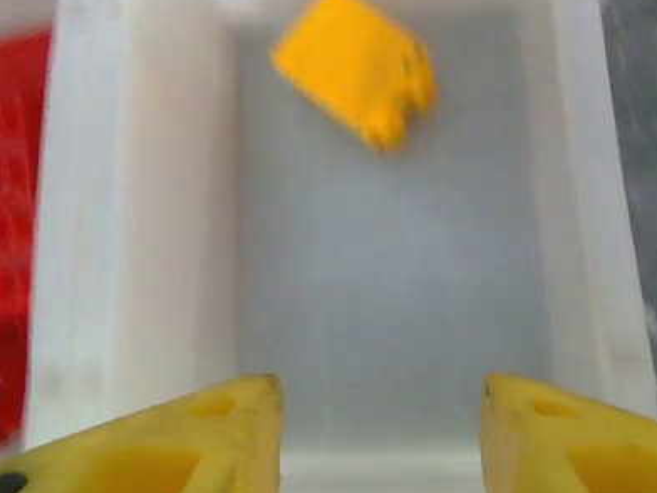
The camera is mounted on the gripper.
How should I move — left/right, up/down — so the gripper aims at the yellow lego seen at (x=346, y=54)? Left 0.4 in, up 0.6 in.
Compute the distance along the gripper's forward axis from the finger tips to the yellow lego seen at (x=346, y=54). 4.8 in.
